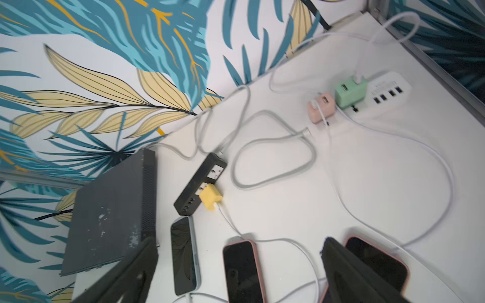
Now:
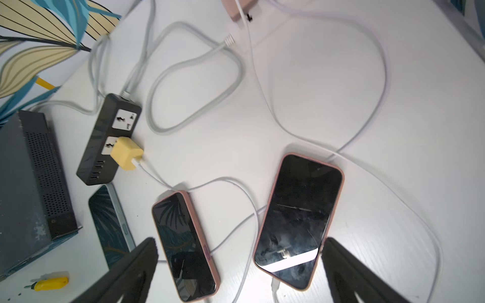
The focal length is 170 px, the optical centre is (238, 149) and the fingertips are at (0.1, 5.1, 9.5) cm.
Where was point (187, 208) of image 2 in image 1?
[254, 257]
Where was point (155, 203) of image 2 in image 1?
[226, 244]
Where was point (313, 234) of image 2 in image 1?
out of view
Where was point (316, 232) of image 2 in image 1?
out of view
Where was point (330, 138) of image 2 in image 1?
[395, 232]
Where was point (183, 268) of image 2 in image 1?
out of view
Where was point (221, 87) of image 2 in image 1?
[295, 165]
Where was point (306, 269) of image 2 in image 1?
out of view
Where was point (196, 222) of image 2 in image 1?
[260, 272]
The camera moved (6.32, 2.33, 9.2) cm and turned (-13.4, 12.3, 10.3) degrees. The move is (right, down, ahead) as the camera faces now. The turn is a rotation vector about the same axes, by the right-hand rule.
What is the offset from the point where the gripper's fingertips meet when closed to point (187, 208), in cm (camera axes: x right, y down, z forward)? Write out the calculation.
Match in image 1: (254, 257)
Lens distortion: small
Without the rotation = (254, 257) rotated by (13.4, -12.3, -10.3) degrees = (231, 206)
Shift in x = 231 − 187 = 44 px
Pixels from centre = 231 − 238 = -7 px
Depth = (focal length × move right − pixels from centre × move ahead) / shift = (170 × 6.32 − (-7) × 9.2) / 44 = (1074.4 − (-64.4)) / 44 = 1138.8 / 44 = 25.9 cm
Right of the camera ≈ -7.8 cm
Down from the camera ≈ 8.4 cm
From the fingertips = (right, down, depth) − fingertips = (-7.8, 8.4, 25.9) − (0.1, 5.1, 9.5) = (-7.9, 3.3, 16.4) cm
Between the fingers? no
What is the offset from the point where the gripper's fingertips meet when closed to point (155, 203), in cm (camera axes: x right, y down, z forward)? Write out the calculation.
Match in image 1: (226, 244)
Lens distortion: small
Without the rotation = (226, 244) rotated by (13.4, -12.3, -10.3) degrees = (204, 203)
Shift in x = 204 − 155 = 49 px
Pixels from centre = 204 − 238 = -34 px
Depth = (focal length × move right − pixels from centre × move ahead) / shift = (170 × 6.32 − (-34) × 9.2) / 49 = (1074.4 − (-312.8)) / 49 = 1387.2 / 49 = 28.3 cm
Right of the camera ≈ -13.8 cm
Down from the camera ≈ 8.4 cm
From the fingertips = (right, down, depth) − fingertips = (-13.8, 8.4, 28.3) − (0.1, 5.1, 9.5) = (-13.9, 3.3, 18.8) cm
Between the fingers? no
